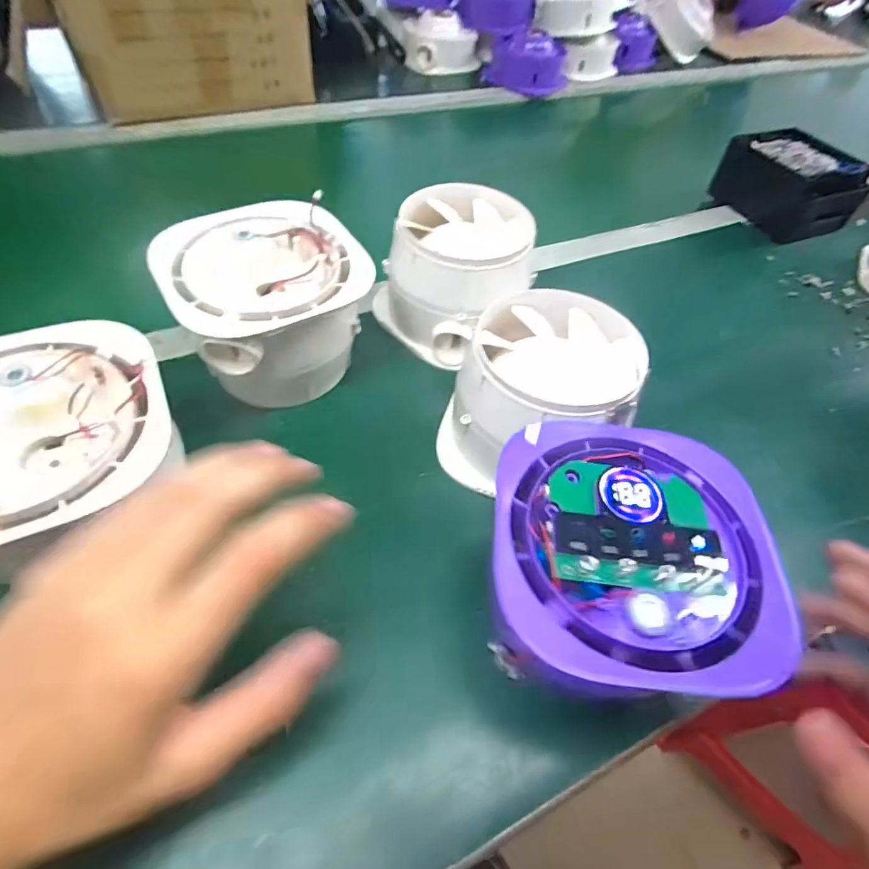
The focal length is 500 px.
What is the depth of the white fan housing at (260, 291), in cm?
38.5
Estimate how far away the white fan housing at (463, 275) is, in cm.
44.4
